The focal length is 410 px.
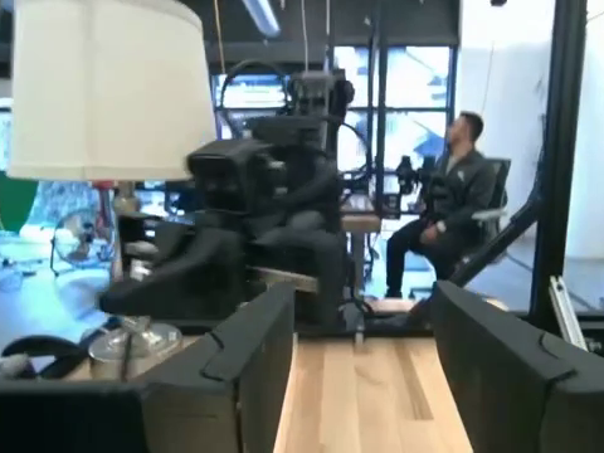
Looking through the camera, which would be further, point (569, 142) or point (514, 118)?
point (514, 118)

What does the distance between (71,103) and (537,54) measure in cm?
423.3

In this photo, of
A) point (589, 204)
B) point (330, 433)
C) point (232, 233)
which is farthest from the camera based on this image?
point (589, 204)

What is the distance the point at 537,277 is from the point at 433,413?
1.046 feet

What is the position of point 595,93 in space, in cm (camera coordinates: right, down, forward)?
(251.3, -113.6, 330.3)

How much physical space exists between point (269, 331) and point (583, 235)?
4215 millimetres

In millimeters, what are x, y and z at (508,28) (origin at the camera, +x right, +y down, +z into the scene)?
(1916, -1834, 3637)

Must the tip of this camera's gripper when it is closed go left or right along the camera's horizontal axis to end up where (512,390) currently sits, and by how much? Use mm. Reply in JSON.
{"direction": "right", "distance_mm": 19}

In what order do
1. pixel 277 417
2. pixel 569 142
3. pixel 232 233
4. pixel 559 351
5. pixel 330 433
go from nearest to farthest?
pixel 559 351 < pixel 277 417 < pixel 232 233 < pixel 330 433 < pixel 569 142

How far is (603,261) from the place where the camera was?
134.16 inches

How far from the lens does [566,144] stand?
599 millimetres

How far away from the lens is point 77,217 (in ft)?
13.338

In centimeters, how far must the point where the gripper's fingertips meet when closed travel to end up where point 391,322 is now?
61.5

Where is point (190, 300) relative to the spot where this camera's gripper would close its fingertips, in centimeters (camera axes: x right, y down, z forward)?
(-8.5, 2.5, 14.7)

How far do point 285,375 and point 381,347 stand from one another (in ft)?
1.940

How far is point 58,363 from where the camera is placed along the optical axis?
23.64 inches

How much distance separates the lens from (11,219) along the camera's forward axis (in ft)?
13.274

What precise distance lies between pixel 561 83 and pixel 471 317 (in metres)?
0.660

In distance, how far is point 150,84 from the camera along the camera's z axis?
472 millimetres

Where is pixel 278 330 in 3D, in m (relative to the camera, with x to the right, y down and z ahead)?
(-0.005, 0.021, 0.084)

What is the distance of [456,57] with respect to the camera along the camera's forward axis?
12.391 feet

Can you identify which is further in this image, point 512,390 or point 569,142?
point 569,142

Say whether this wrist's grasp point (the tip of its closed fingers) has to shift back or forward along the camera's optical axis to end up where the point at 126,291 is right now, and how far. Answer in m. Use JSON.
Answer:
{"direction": "forward", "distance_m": 0.127}

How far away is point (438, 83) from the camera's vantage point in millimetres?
3839

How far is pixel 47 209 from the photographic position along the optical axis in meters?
4.160

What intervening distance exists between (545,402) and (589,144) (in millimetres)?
4172
